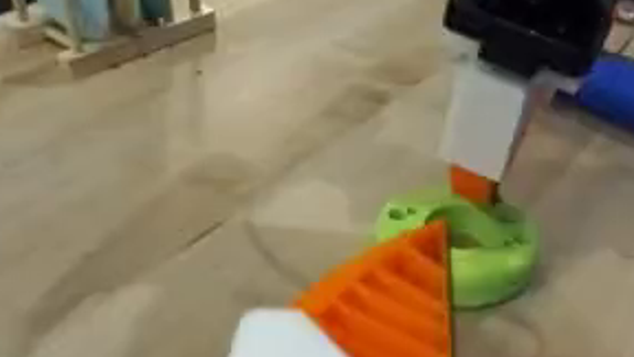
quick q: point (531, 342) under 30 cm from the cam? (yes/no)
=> no
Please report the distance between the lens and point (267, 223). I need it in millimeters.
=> 462
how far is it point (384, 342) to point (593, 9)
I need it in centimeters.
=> 23.6
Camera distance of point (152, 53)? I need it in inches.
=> 25.0
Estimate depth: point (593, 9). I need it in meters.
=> 0.334
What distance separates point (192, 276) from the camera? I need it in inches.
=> 16.8
